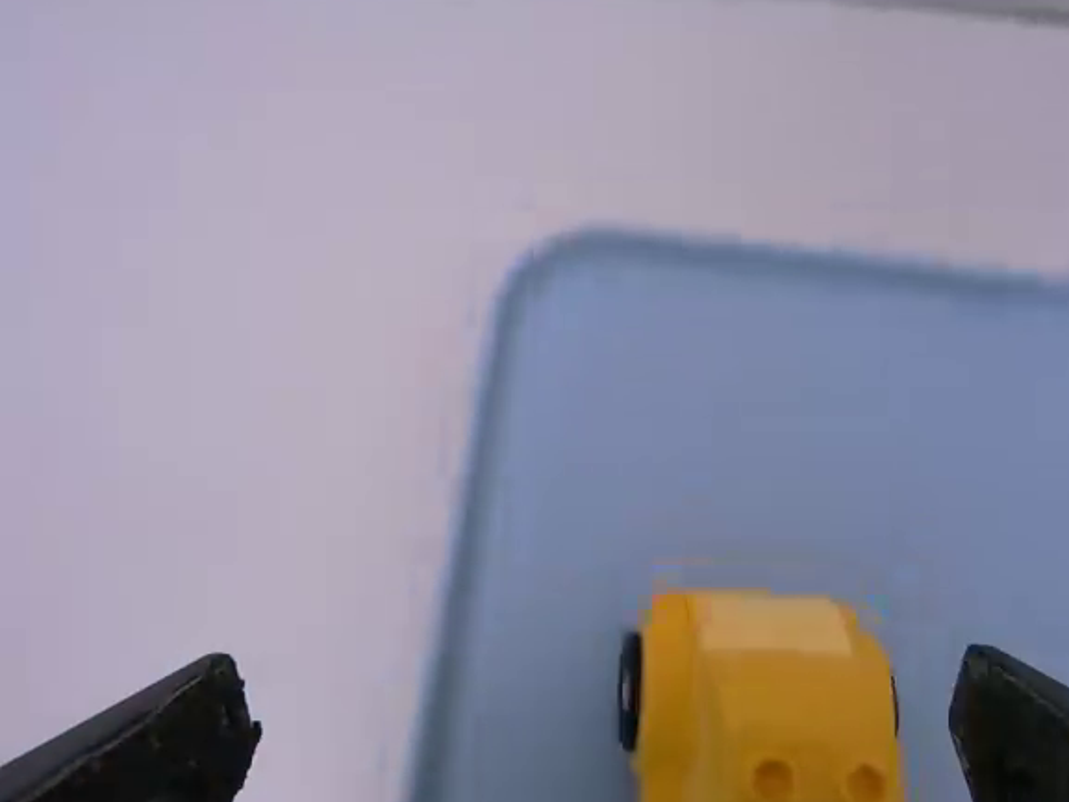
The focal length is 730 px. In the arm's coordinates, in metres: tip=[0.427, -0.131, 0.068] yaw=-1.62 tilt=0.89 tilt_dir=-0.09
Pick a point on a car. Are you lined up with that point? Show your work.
Car: pixel (777, 732)
Spot straight below the gripper: (581, 727)
Offset right in the image ≈ 0.034 m
Offset up in the image ≈ -0.003 m
Image right, in the arm's axes = (cos(yaw), sin(yaw)) = (cos(-1.62), sin(-1.62)) = (-0.049, -0.999)
Image up, in the arm's axes = (-sin(yaw), cos(yaw)) = (0.999, -0.049)
Move = offset right × image right + offset up × image up = 0.034 × (-0.049, -0.999) + (-0.003) × (0.999, -0.049) = (-0.005, -0.034) m
Target = tip + move = (0.427, -0.131) + (-0.005, -0.034) = (0.422, -0.165) m
Length of the move = √((-0.005)² + (-0.034)²) = 0.034 m
Lined up (within 0.02 m)? 0.034 ≥ 0.02, so no
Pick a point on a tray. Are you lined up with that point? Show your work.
Tray: pixel (743, 399)
Spot straight below the gripper: (581, 727)
Offset right in the image ≈ 0.049 m
Offset up in the image ≈ 0.095 m
Image right, in the arm's axes = (cos(yaw), sin(yaw)) = (cos(-1.62), sin(-1.62)) = (-0.049, -0.999)
Image up, in the arm's axes = (-sin(yaw), cos(yaw)) = (0.999, -0.049)
Move = offset right × image right + offset up × image up = 0.049 × (-0.049, -0.999) + 0.095 × (0.999, -0.049) = (0.093, -0.054) m
Target = tip + move = (0.427, -0.131) + (0.093, -0.054) = (0.520, -0.185) m
Length of the move = √(0.093² + (-0.054)²) = 0.108 m
Lined up (within 0.02 m)? 0.108 ≥ 0.02, so no
